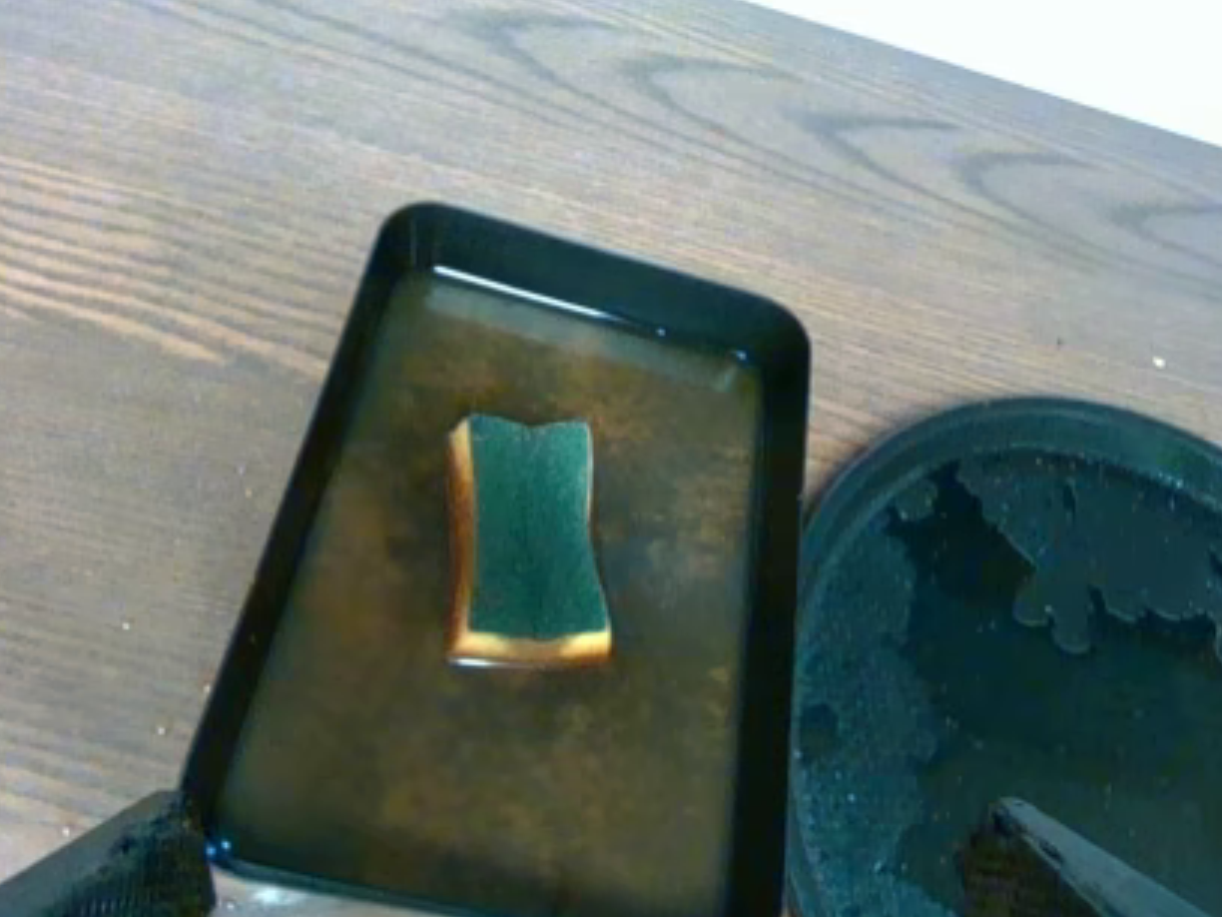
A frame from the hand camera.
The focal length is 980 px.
Question: If you resized a life-size image of the small rectangular tray at (543,801) to match the actual dimensions of the green sponge, would you be shrinking it?
[1] yes
[2] no
Answer: 1

Question: Which would be more likely to stick out past the edges of a small coaster if placed on it, the green sponge or the small rectangular tray at (543,801)?
[1] the green sponge
[2] the small rectangular tray
Answer: 2

